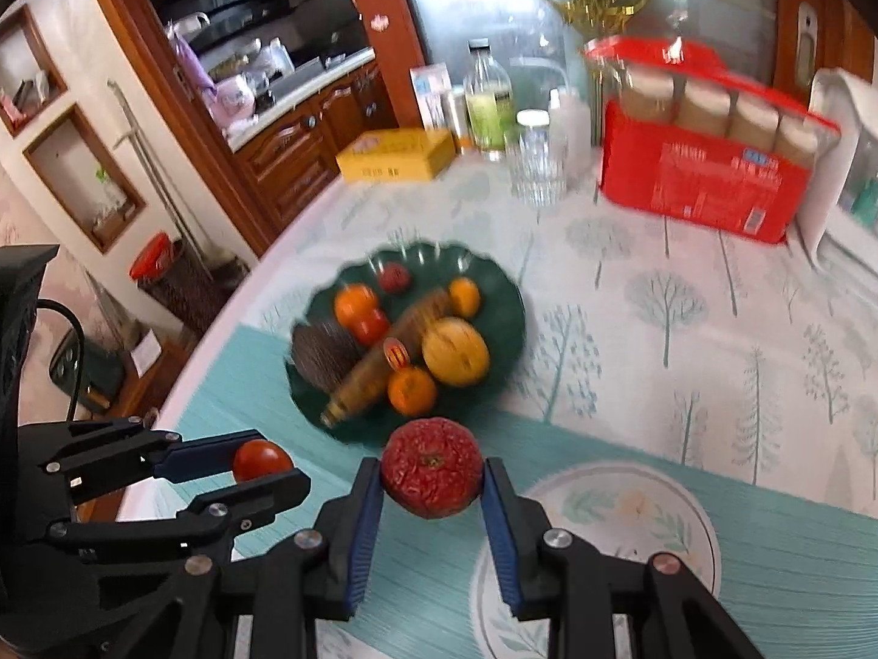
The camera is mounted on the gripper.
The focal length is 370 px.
Of the yellow fruit at (454, 349) and the small dark red fruit at (431, 458), the more compact one in real life is the small dark red fruit.
Pushing the dark green leaf-shaped plate at (434, 264) to the small dark red fruit at (431, 458) moves it, in depth from the camera, closer
With the dark green leaf-shaped plate at (434, 264) as reference, camera depth of the red tomato at (259, 458): closer.
In distance from the camera, the red tomato at (259, 458) compared with the orange at (411, 387) is closer.
For the small dark red fruit at (431, 458) to get to the red tomato at (259, 458), it must be dragged across the image to the left.
Sliding the small dark red fruit at (431, 458) over to the yellow fruit at (454, 349) would move it in the image in this vertical direction: up.
Vertical direction in the photo, the dark green leaf-shaped plate at (434, 264) to the small dark red fruit at (431, 458): down.
